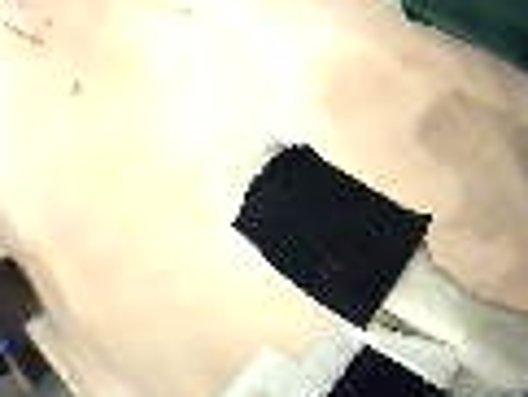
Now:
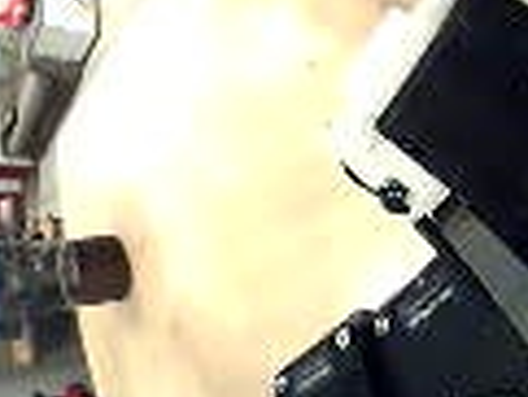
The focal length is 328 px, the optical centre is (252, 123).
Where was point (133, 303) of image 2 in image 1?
[48, 315]
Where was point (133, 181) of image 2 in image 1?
out of view
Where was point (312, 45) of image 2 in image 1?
[44, 2]
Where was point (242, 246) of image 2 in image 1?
[75, 246]
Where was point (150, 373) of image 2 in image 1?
[92, 375]
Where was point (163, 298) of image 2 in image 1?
[60, 307]
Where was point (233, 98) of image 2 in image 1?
[12, 88]
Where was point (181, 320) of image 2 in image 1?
[79, 325]
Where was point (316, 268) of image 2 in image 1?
[130, 259]
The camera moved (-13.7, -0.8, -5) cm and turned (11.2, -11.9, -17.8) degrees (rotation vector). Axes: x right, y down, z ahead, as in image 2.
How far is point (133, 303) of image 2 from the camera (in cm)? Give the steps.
In image 1: (48, 315)
Lens distortion: too large to triangulate
Estimated depth ≈ 49.7 cm
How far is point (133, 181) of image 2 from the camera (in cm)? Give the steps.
In image 1: out of view, so can't triangulate
Estimated depth ≈ 52.3 cm
